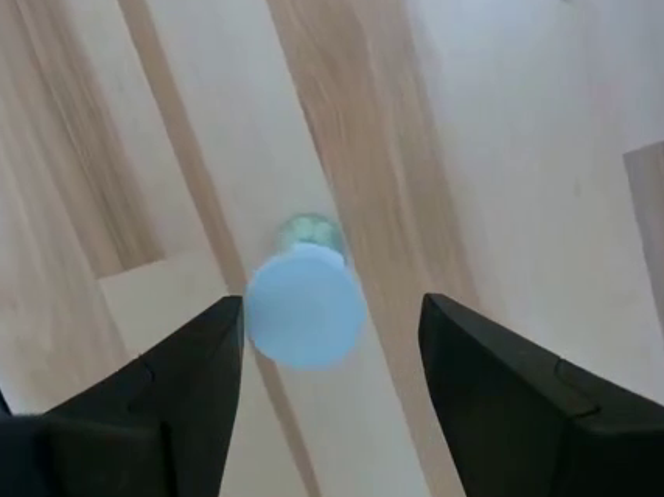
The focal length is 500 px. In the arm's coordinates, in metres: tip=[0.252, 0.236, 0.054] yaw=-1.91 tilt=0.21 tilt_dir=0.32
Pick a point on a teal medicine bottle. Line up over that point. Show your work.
Teal medicine bottle: pixel (304, 309)
Going straight down, the gripper lands at: (334, 316)
Offset right in the image ≈ -0.007 m
Offset up in the image ≈ 0.002 m
Image right, in the arm's axes = (cos(yaw), sin(yaw)) = (cos(-1.91), sin(-1.91)) = (-0.333, -0.943)
Image up, in the arm's axes = (-sin(yaw), cos(yaw)) = (0.943, -0.333)
Move = offset right * image right + offset up * image up = -0.007 * (-0.333, -0.943) + 0.002 * (0.943, -0.333) = (0.004, 0.006) m
New position = tip + move = (0.252, 0.236) + (0.004, 0.006) = (0.256, 0.242) m
Distance to move = sqrt(0.004^2 + 0.006^2) = 0.007 m
Lined up to begin with (within 0.02 m)? 0.007 < 0.02, so yes
